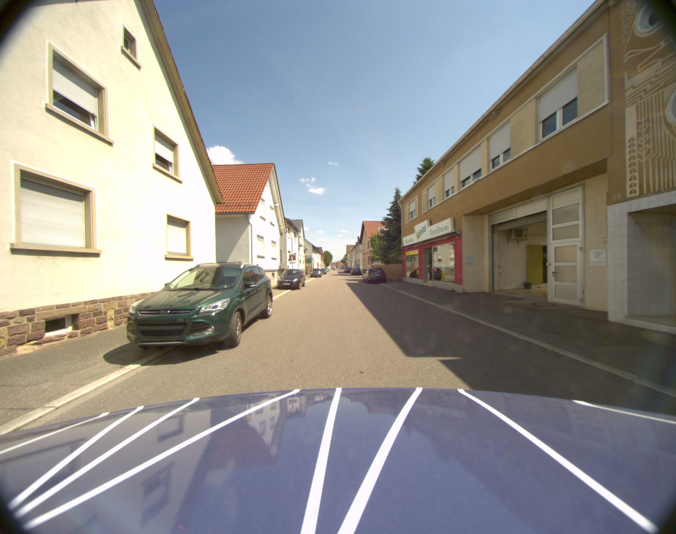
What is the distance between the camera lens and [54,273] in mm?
4796

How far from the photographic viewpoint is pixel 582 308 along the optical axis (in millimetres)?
7321

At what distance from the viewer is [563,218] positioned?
7.93m

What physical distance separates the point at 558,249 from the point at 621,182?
316cm

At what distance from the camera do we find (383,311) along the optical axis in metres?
8.64

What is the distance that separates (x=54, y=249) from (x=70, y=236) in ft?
1.39

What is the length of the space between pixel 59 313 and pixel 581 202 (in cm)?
1375

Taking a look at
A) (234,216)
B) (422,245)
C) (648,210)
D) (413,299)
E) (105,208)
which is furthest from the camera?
(422,245)

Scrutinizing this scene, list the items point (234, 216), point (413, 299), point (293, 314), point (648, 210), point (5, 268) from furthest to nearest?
point (234, 216), point (413, 299), point (293, 314), point (648, 210), point (5, 268)

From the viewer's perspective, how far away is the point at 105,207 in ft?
19.2

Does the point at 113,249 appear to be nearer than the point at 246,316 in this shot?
No

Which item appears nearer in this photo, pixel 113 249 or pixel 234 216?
pixel 113 249

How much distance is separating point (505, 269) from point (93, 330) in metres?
15.6

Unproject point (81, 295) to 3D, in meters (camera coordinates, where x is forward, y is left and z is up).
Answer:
(5.31, 5.76, -0.57)

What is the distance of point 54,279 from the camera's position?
480cm

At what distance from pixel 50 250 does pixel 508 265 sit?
16.2 metres

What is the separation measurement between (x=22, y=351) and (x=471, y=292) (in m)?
14.6

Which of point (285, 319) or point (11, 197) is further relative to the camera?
point (285, 319)

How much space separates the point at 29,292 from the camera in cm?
442

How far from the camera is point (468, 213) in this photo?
37.6ft

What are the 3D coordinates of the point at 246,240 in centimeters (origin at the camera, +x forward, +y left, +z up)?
(1487, 581, 183)

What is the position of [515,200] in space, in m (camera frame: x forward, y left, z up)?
(8.81, -6.55, 2.57)

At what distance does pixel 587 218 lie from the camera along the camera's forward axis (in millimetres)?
7132
